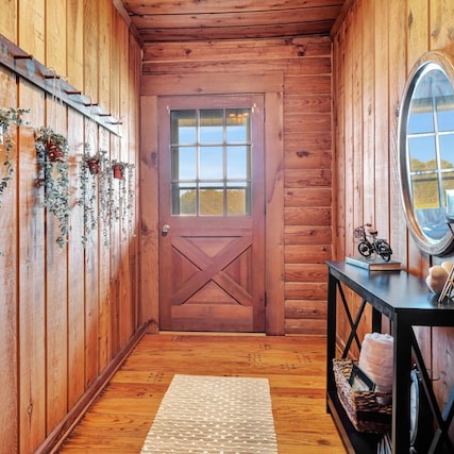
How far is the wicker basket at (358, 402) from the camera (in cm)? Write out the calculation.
Opposite edges: (343, 359), (383, 434)
Actual size ≈ 34.3 cm
Size in pixels = √((383 − 343)² + (434 − 359)²) = 85 px
Focal length ≈ 400 px
Distance from the camera = focal length × actual size ÷ size in pixels = 400 × 34.3 ÷ 85 = 161.4 cm
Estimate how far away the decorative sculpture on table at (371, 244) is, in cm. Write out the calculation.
Opposite edges: (355, 228), (387, 261)
Actual size ≈ 22.7 cm
Size in pixels = √((387 − 355)² + (261 − 228)²) = 46 px
Distance from the camera = focal length × actual size ÷ size in pixels = 400 × 22.7 ÷ 46 = 197.4 cm
